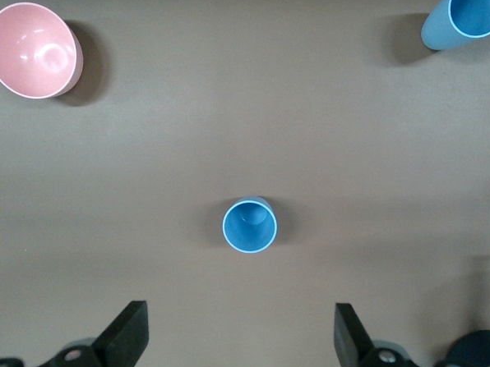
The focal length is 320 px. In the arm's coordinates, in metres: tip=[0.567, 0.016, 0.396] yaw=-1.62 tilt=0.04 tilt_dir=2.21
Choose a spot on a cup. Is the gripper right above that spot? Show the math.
Cup: pixel (249, 222)
Spot straight below the gripper: (262, 204)
Gap right in the picture ≈ -0.025 m
Gap up in the picture ≈ -0.044 m
Picture right, in the arm's axes = (cos(yaw), sin(yaw)) = (cos(-1.62), sin(-1.62)) = (-0.049, -0.999)
Picture up, in the arm's axes = (-sin(yaw), cos(yaw)) = (0.999, -0.049)
Move = gap right * picture right + gap up * picture up = -0.025 * (-0.049, -0.999) + (-0.044) * (0.999, -0.049) = (-0.043, 0.027) m
New position = tip + move = (0.567, 0.016) + (-0.043, 0.027) = (0.524, 0.043) m
Distance to move = sqrt((-0.043)^2 + 0.027^2) = 0.051 m
Lined up (within 0.02 m)? 0.051 >= 0.02, so no
